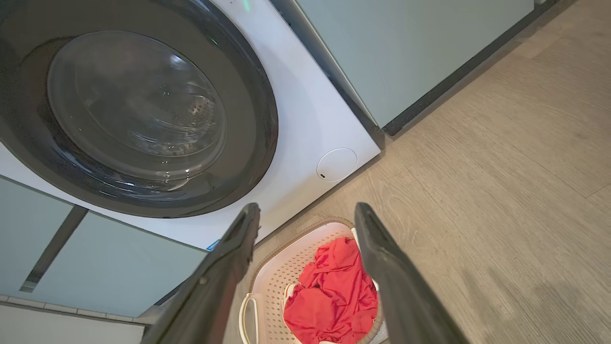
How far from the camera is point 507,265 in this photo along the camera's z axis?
376mm

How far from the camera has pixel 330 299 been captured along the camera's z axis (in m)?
0.470

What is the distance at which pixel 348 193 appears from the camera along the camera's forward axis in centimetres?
67.4

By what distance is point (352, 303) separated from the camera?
0.448 metres

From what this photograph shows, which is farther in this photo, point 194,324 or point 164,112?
point 164,112

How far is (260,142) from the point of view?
18.97 inches

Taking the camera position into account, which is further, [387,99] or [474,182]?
[387,99]

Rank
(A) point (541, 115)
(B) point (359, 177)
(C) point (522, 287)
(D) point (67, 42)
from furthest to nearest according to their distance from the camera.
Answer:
(B) point (359, 177)
(A) point (541, 115)
(C) point (522, 287)
(D) point (67, 42)

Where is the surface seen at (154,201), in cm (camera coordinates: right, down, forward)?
(-34.8, 7.4, 55.1)

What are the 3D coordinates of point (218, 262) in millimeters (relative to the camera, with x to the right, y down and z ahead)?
(-28, 31, 79)

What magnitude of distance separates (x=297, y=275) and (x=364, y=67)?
0.495 metres

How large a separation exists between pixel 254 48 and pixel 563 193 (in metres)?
0.578

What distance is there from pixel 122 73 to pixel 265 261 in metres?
0.451

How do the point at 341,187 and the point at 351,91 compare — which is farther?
the point at 341,187

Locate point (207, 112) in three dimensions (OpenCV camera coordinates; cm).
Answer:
(-19.1, -11.6, 47.1)

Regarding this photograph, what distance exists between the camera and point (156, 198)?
0.550 meters

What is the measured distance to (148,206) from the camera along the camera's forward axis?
1.805 feet

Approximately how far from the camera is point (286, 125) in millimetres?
511

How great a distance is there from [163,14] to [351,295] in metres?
0.558

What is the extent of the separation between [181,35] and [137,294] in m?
0.925

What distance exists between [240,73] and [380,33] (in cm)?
28.2

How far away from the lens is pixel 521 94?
49.9cm

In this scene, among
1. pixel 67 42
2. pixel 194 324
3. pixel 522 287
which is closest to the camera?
pixel 194 324
